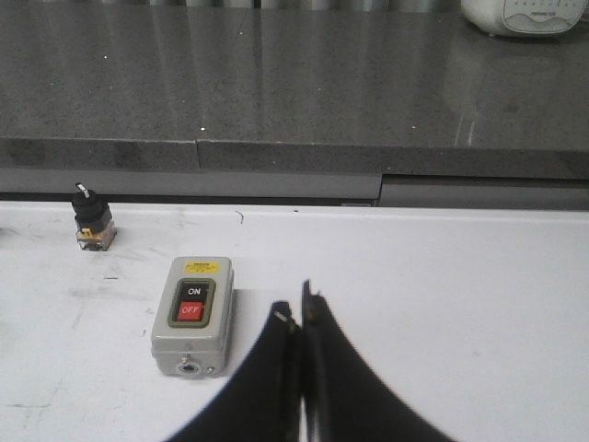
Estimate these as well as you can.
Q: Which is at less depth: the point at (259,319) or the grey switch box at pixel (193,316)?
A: grey switch box at pixel (193,316)
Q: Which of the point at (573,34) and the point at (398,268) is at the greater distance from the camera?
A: point at (573,34)
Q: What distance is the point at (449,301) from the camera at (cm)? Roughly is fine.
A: 46
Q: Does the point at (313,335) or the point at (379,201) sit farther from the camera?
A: point at (379,201)
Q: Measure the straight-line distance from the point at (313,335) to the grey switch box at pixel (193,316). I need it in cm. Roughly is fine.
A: 30
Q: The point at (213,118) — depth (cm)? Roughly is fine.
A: 57
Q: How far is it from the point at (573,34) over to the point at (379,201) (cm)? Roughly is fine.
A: 63
